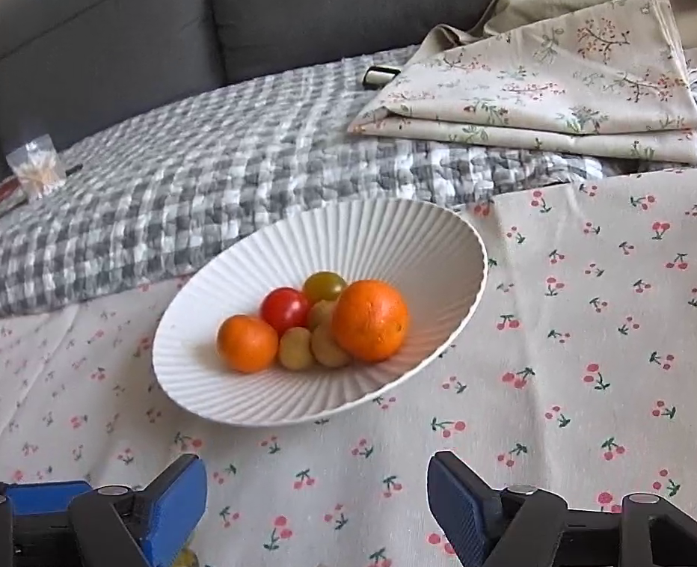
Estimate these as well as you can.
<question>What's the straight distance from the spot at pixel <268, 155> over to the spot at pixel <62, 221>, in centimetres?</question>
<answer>24.5 cm</answer>
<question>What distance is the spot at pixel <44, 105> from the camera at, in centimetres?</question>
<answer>100.4 cm</answer>
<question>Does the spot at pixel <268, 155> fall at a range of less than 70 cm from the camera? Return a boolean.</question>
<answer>true</answer>
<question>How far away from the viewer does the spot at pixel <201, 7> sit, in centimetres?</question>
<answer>92.3 cm</answer>
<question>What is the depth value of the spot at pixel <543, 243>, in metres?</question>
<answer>0.371 m</answer>
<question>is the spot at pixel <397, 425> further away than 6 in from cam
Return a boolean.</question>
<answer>true</answer>
